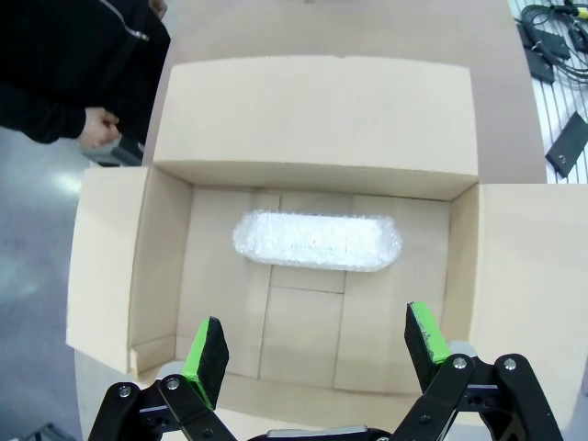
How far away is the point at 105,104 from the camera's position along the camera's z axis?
0.608 m

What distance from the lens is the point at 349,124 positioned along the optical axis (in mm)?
310

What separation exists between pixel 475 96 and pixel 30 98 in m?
0.734

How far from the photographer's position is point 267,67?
0.330m

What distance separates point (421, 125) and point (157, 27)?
2.178ft

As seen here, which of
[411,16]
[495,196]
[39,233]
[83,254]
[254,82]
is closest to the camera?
[495,196]

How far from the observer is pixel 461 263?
12.76 inches

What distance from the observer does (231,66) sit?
13.31 inches

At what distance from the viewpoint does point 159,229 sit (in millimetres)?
377

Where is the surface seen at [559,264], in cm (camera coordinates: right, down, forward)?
(25.0, 3.7, 24.0)

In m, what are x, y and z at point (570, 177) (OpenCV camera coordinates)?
(0.534, -0.090, 0.476)

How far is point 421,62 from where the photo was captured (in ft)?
0.989

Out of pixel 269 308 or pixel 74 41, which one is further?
pixel 74 41

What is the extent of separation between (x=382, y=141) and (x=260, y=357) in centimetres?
29.5

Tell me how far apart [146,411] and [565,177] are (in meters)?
0.707

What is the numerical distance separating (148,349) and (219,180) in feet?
0.756

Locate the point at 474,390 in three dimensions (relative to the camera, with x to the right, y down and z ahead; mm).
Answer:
(56, 51, 84)

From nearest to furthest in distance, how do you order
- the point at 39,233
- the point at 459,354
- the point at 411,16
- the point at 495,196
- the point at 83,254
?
the point at 459,354 → the point at 495,196 → the point at 83,254 → the point at 411,16 → the point at 39,233

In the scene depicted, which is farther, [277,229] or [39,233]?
[39,233]

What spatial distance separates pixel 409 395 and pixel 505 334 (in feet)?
0.518

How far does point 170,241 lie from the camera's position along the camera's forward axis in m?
0.402

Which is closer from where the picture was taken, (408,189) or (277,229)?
(277,229)

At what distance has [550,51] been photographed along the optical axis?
0.496 m
